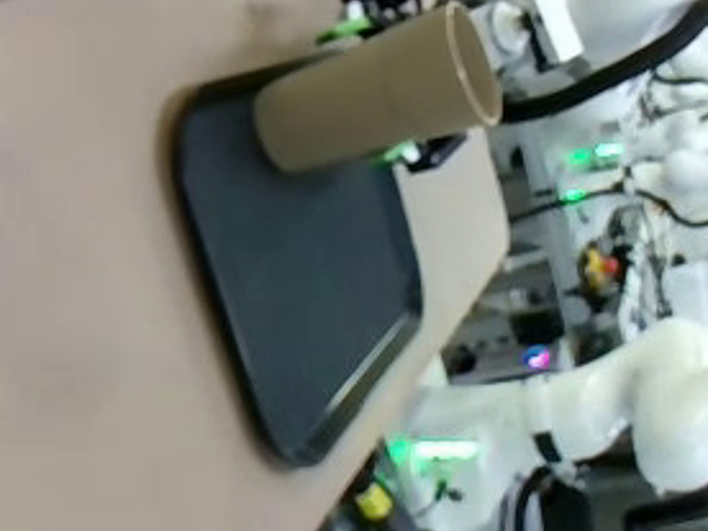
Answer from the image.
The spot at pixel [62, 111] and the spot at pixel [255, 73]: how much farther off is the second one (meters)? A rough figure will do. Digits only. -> 0.17
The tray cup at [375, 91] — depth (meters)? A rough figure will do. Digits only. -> 0.62
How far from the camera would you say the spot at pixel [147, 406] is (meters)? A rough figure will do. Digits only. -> 0.49
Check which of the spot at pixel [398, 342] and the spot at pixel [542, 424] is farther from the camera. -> spot at pixel [542, 424]
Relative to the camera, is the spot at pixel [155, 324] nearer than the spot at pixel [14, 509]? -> nope
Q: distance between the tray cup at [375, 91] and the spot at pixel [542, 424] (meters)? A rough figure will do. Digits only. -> 0.62
